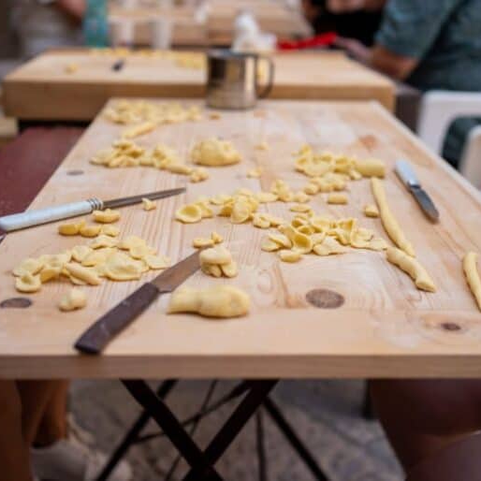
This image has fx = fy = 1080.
<question>how big is the piece of pasta dough at (211, 301) lengthwise
(A) 4.2 centimeters
(B) 2.4 centimeters
(C) 7.4 centimeters</question>
<answer>C</answer>
<question>Give me the width of the rope of dough at (389, 219), please. Give it in cm.</question>
<answer>1.6 centimeters</answer>
<question>How wide is the metal mug at (235, 79) from the gripper's point of view?
(A) 2.8 centimeters
(B) 5.9 centimeters
(C) 8.6 centimeters
(D) 4.0 centimeters</question>
<answer>C</answer>
<question>6 centimeters of clearance, enough for the piece of pasta dough at (211, 301)?
(A) Yes
(B) No</question>
<answer>A</answer>
<question>For this photo, is the piece of pasta dough at (211, 301) or the rope of dough at (389, 219) closer to the camera?
(A) the rope of dough
(B) the piece of pasta dough</question>
<answer>B</answer>
<question>Of the knife with white handle at (73, 210) and the metal mug at (235, 79), which one is farther from the camera?
(A) the knife with white handle
(B) the metal mug</question>
<answer>B</answer>
